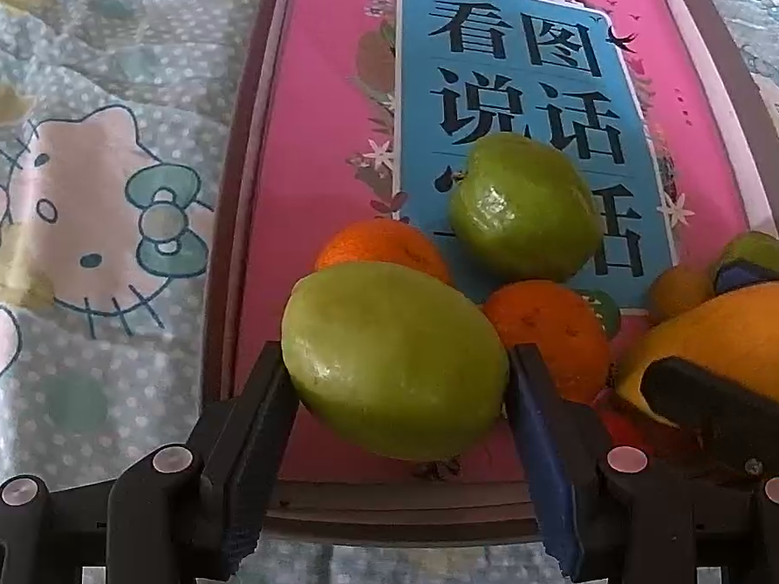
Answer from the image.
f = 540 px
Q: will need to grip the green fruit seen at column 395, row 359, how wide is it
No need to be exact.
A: 48 mm
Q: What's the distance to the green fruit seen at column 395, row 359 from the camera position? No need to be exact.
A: 98 mm
